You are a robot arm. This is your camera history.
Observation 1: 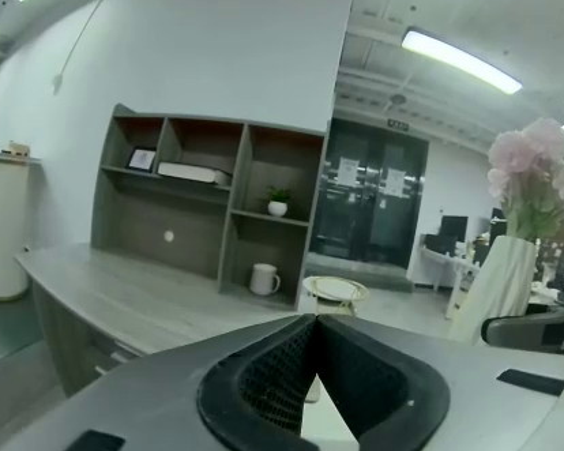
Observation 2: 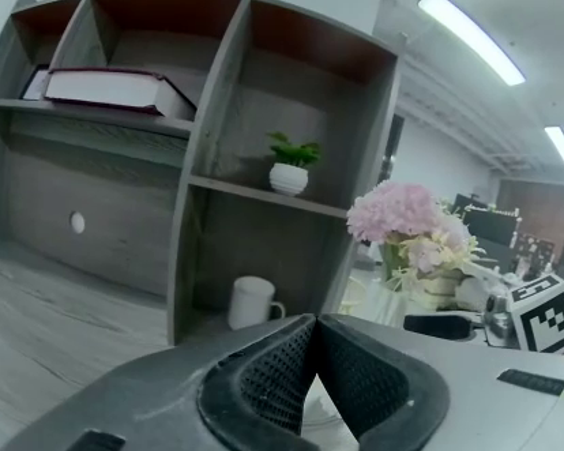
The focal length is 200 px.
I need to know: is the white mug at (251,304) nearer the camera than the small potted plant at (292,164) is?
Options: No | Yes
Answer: No
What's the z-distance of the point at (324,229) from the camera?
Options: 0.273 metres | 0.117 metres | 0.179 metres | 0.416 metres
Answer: 0.416 metres
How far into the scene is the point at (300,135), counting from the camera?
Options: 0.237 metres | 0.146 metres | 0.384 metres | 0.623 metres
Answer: 0.384 metres
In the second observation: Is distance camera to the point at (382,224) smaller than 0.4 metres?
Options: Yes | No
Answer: Yes
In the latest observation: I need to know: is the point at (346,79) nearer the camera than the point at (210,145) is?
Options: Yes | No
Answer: No
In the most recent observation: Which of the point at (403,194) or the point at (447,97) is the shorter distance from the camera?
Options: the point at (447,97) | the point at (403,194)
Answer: the point at (403,194)
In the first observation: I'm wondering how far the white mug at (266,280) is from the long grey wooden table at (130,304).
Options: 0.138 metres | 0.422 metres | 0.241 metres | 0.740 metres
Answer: 0.422 metres
